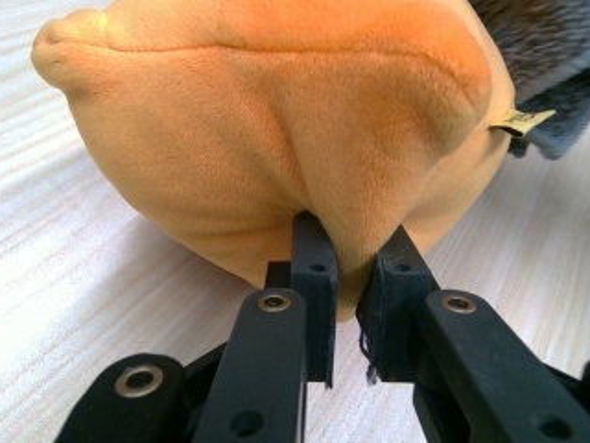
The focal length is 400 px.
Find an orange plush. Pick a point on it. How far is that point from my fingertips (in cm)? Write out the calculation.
Where the fingertips would meet: at (342, 248), depth ≈ 11.4 cm
Orange plush: at (268, 130), depth ≈ 9.5 cm
Ahead = object depth − fingertip depth = 9.5 − 11.4 = -1.9 cm
Right of the fingertips ≈ -1.9 cm
Down from the fingertips ≈ -2.9 cm
Straight-line distance = √(ahead² + right² + down²) = √((-1.9)² + (-1.9)² + (-2.9)²) = 4.0 cm
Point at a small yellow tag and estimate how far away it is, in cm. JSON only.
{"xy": [524, 120], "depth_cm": 10.2}
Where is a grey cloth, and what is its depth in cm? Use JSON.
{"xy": [554, 37], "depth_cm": 15.1}
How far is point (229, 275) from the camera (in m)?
0.16
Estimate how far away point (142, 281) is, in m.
0.15
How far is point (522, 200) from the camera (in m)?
0.25
